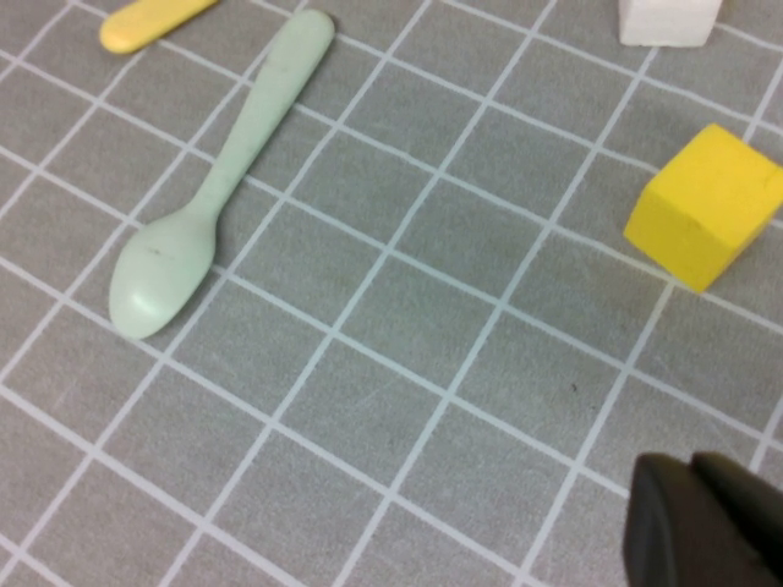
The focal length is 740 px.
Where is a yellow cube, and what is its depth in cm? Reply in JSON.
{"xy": [716, 206], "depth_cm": 24.2}
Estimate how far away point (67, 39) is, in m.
0.34
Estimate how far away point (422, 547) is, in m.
0.24
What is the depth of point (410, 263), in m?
0.28
